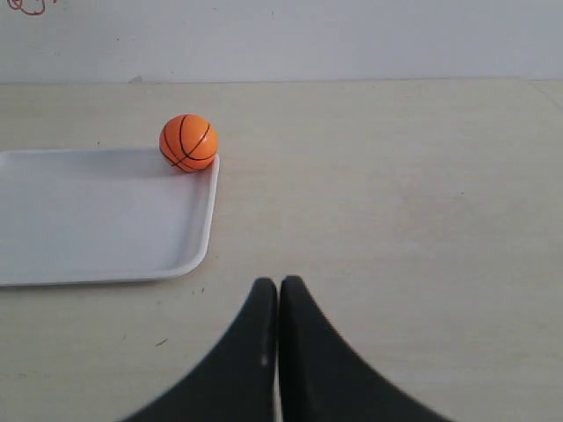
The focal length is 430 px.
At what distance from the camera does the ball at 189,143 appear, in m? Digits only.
0.425
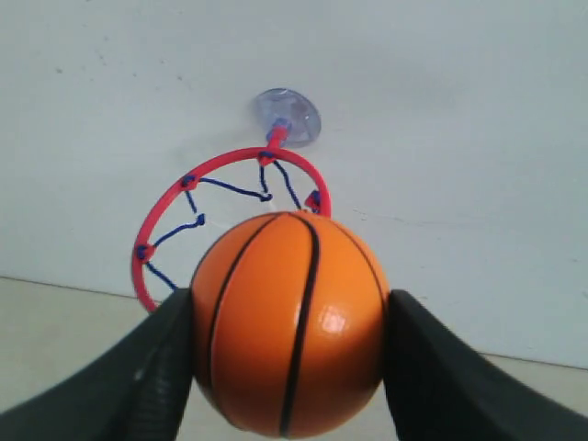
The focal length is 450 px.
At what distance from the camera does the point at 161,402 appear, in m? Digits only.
0.082
